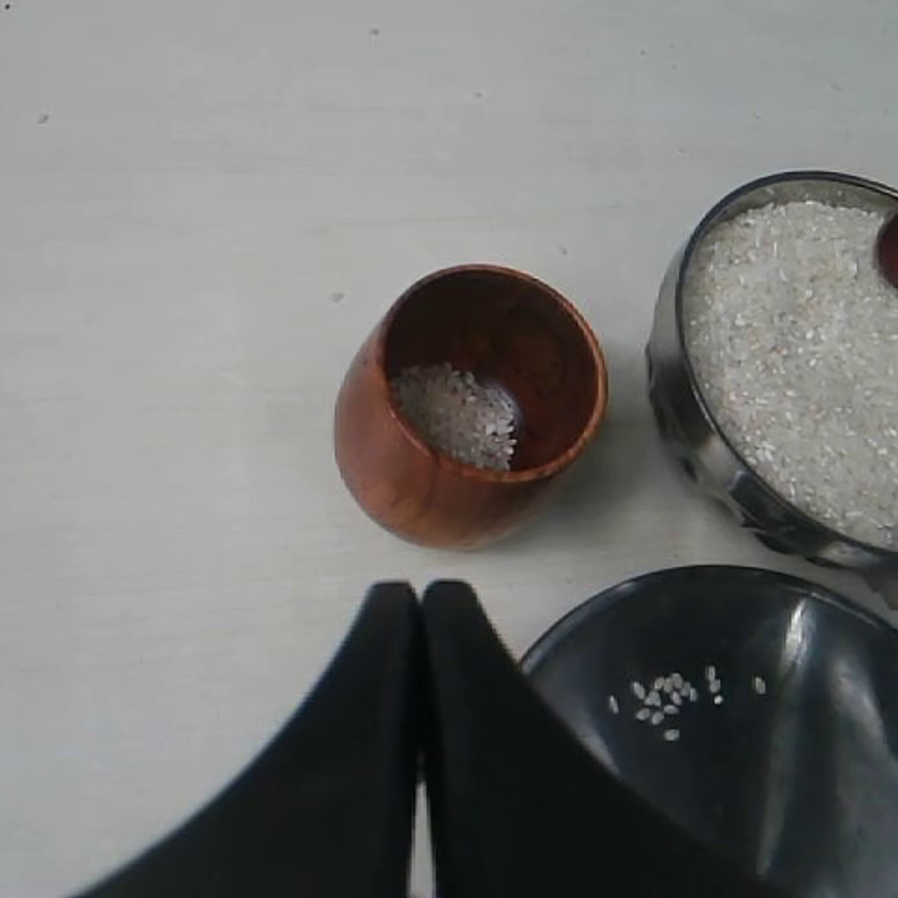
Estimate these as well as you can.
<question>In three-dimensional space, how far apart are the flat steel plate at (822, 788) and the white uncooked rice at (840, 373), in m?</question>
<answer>0.135 m</answer>
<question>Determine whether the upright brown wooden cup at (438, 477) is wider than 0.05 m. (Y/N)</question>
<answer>Y</answer>
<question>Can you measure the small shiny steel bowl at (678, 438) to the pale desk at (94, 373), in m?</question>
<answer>0.192 m</answer>
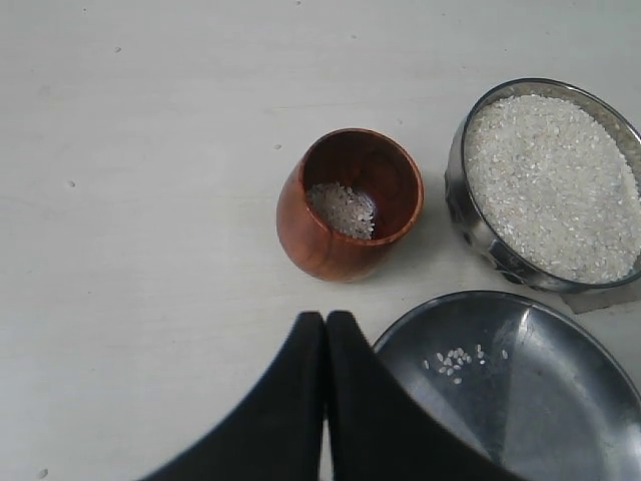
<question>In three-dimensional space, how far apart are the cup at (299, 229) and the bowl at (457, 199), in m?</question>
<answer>0.101 m</answer>
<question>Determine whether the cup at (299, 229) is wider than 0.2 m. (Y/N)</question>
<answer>N</answer>
